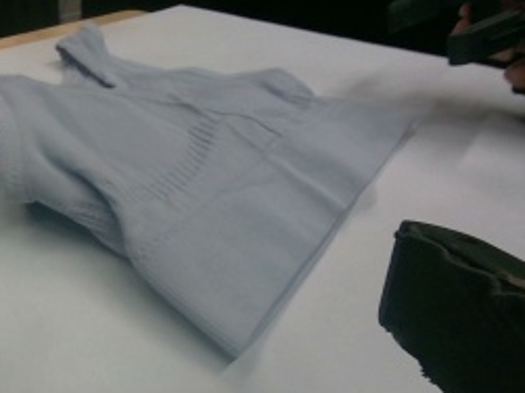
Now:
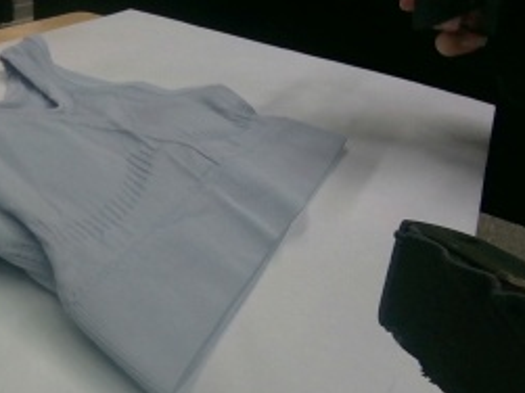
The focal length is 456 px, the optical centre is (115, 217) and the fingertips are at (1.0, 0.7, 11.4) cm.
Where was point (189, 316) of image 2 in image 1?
[258, 277]
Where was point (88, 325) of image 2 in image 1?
[157, 278]
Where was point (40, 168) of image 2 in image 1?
[104, 136]
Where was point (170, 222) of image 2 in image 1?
[234, 190]
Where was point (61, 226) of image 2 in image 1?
[127, 188]
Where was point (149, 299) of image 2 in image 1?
[217, 259]
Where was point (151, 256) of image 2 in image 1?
[217, 220]
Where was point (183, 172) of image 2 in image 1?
[245, 143]
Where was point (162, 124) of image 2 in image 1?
[221, 100]
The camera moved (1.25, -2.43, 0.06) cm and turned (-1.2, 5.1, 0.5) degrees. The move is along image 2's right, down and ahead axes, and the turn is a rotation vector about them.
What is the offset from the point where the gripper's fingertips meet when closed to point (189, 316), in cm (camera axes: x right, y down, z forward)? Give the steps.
Same point in image 1: (258, 277)
Lens distortion: small
Without the rotation = (258, 277) rotated by (1.2, -5.1, -0.5) degrees = (215, 265)
Shift in y = 265 - 316 = -51 px
Pixels from centre = 265 - 217 = 48 px
Depth = (focal length · move down - pixels from centre · move ahead) / shift = (456 · (-2.43) - 48 · 0.06) / (-51) = (-1108.08 - 2.88) / (-51) = -1110.96 / (-51) = 21.8 cm
Right of the camera = (x - centre x) · depth / focal length = (189 - 115) · 21.8 / 456 = 3.5 cm
Down from the camera = (y - centre y) · depth / focal length = (316 - 217) · 21.8 / 456 = 4.7 cm
Offset = (right, down, depth) - fingertips = (3.5, 4.7, 21.8) - (1.0, 0.7, 11.4) = (2.5, 4.0, 10.4) cm
If I closed now, would that point be between the fingertips? no
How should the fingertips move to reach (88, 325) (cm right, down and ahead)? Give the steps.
Same point in image 1: (157, 278)
Lens distortion: small
Without the rotation = (157, 278) rotated by (1.2, -5.1, -0.5) degrees = (117, 268)
Shift in y = 268 - 325 = -57 px
Pixels from centre = 268 - 217 = 51 px
Depth = (focal length · move down - pixels from centre · move ahead) / shift = (456 · (-2.43) - 51 · 0.06) / (-57) = (-1108.08 - 3.06) / (-57) = -1111.14 / (-57) = 19.5 cm
Right of the camera = (x - centre x) · depth / focal length = (88 - 115) · 19.5 / 456 = -1.2 cm
Down from the camera = (y - centre y) · depth / focal length = (325 - 217) · 19.5 / 456 = 4.6 cm
Offset = (right, down, depth) - fingertips = (-1.2, 4.6, 19.5) - (1.0, 0.7, 11.4) = (-2.2, 3.9, 8.1) cm
If I closed now, would that point be between the fingertips? no
